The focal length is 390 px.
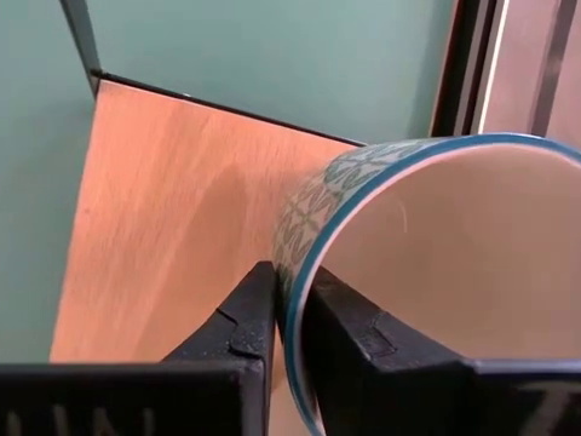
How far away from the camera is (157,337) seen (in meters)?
0.170

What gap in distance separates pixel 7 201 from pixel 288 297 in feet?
0.585

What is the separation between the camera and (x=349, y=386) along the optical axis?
6.9 centimetres

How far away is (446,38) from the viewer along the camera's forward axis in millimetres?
285

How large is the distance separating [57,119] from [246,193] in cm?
10.8

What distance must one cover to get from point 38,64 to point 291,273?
18.6 centimetres

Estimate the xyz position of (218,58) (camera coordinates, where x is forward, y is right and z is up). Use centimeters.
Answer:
(22.4, -4.2, 9.2)

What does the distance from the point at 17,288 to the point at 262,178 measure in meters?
0.140

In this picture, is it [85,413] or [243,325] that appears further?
[243,325]

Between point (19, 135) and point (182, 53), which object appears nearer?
point (19, 135)

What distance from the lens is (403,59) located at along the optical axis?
0.273 meters

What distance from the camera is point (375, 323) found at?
72 millimetres

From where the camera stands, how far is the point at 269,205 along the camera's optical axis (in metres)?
0.188

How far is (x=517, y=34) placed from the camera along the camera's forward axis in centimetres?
30.7

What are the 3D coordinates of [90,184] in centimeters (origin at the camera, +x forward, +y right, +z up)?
(15.7, -8.4, 1.4)

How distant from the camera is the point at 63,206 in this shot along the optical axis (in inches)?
7.76

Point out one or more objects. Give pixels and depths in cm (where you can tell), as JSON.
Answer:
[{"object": "teal-patterned coffee mug", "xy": [441, 242]}, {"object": "wooden board", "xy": [164, 207], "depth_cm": 16.9}]

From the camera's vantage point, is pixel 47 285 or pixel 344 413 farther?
pixel 47 285
